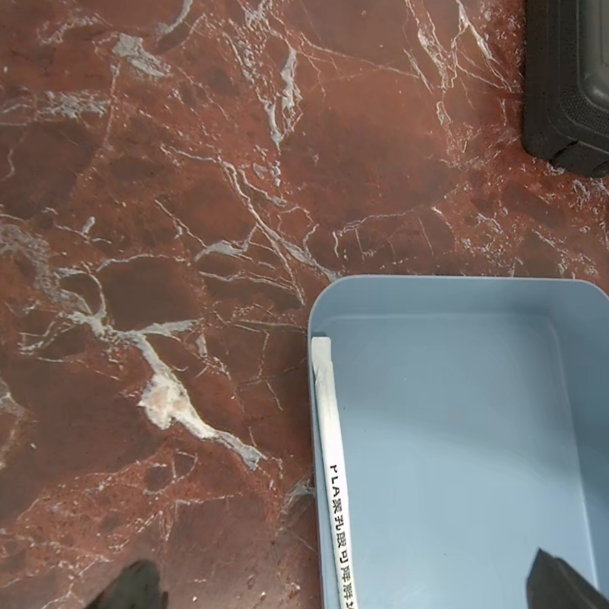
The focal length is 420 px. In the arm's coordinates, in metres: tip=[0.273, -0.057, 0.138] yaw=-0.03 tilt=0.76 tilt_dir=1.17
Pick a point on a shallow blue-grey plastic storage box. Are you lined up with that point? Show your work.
Shallow blue-grey plastic storage box: at (491, 416)
Going straight down, the gripper lands at: (265, 503)
Error right in the picture ≈ 0.130 m
Error up in the picture ≈ 0.041 m
Picture right, in the arm's axes = (cos(yaw), sin(yaw)) = (cos(-0.03), sin(-0.03)) = (1.000, -0.030)
Picture up, in the arm's axes = (-sin(yaw), cos(yaw)) = (0.030, 1.000)
Move = error right × picture right + error up × picture up = 0.130 × (1.000, -0.030) + 0.041 × (0.030, 1.000) = (0.131, 0.037) m
New position = tip + move = (0.273, -0.057) + (0.131, 0.037) = (0.404, -0.020) m
Distance to move = √(0.131² + 0.037²) = 0.136 m
Lined up (within 0.02 m)? 0.136 ≥ 0.02, so no
